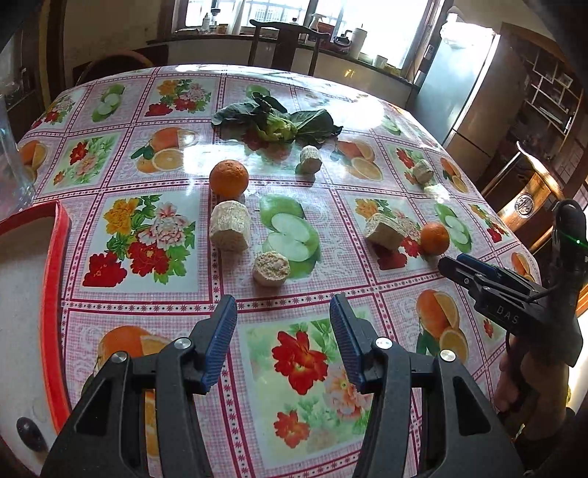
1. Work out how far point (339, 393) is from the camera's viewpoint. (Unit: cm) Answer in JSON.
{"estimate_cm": 11.8}
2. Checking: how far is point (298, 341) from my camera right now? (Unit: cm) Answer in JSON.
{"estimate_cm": 13.6}
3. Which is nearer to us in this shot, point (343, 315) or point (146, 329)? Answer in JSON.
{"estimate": "point (343, 315)"}
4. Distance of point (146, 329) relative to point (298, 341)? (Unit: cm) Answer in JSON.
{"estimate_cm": 9.9}
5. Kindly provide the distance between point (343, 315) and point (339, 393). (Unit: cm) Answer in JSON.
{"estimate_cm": 6.9}
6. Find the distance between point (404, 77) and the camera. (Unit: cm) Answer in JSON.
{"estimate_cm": 120.6}
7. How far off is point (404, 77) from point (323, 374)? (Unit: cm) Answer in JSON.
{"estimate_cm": 195.0}
